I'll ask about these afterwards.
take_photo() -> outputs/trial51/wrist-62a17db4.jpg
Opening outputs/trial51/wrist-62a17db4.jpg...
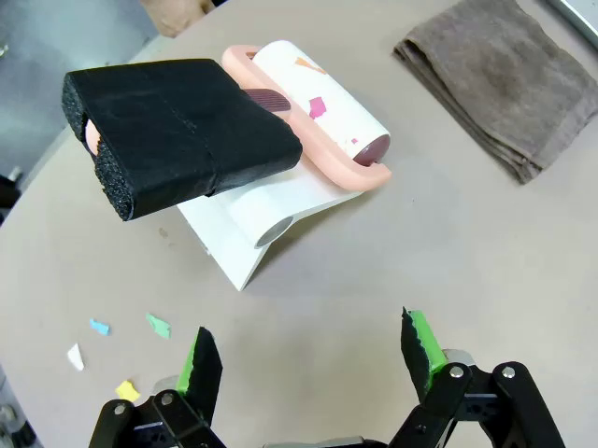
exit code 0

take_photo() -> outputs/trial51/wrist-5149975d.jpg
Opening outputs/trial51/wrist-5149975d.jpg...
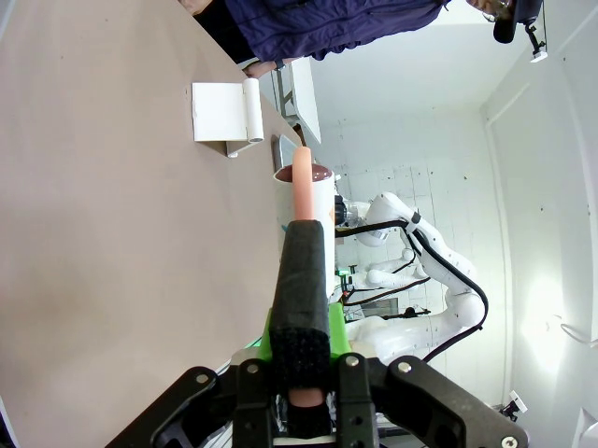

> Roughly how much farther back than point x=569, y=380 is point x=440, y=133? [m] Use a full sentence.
The range offset of point x=440, y=133 beyond point x=569, y=380 is 1.914 metres.
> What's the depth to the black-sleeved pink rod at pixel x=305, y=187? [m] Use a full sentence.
The z-distance from the camera to the black-sleeved pink rod at pixel x=305, y=187 is 0.159 metres.
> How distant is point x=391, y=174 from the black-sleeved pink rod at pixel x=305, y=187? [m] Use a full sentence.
The distance from the black-sleeved pink rod at pixel x=305, y=187 to point x=391, y=174 is 4.114 metres.
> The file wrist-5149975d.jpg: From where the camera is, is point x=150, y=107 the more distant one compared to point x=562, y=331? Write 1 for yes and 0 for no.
0
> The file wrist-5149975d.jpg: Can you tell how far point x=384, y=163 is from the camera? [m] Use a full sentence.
The range from the camera to point x=384, y=163 is 4.079 metres.
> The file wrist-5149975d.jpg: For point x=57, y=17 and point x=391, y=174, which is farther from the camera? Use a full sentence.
Of point x=57, y=17 and point x=391, y=174, the one farther from the camera is point x=391, y=174.
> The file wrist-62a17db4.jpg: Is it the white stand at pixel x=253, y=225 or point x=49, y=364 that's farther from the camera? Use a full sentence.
In terms of distance to the camera, between the white stand at pixel x=253, y=225 and point x=49, y=364 the larger belongs to point x=49, y=364.
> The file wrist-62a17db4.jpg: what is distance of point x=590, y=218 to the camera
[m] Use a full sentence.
Point x=590, y=218 is at a depth of 0.217 metres.
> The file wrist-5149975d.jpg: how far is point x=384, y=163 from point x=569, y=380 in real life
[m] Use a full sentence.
The distance from point x=569, y=380 to point x=384, y=163 is 3.184 metres.
